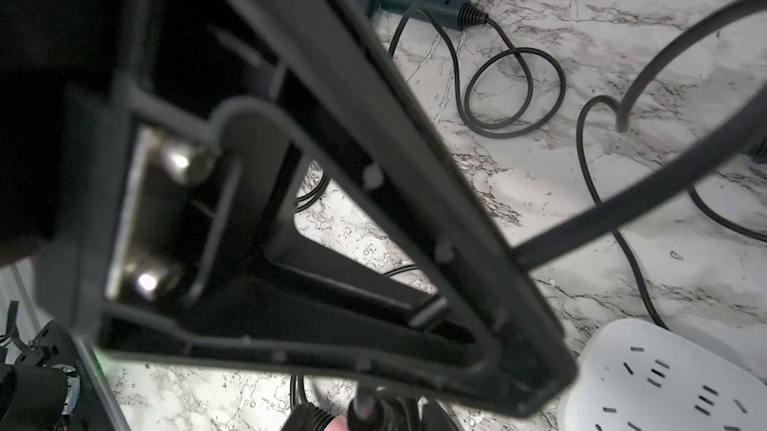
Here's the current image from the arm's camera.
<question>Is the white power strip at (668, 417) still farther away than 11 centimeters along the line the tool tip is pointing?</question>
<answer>No.</answer>
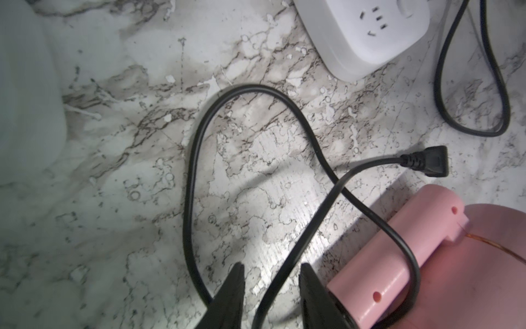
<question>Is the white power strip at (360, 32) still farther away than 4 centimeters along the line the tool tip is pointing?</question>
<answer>Yes.</answer>
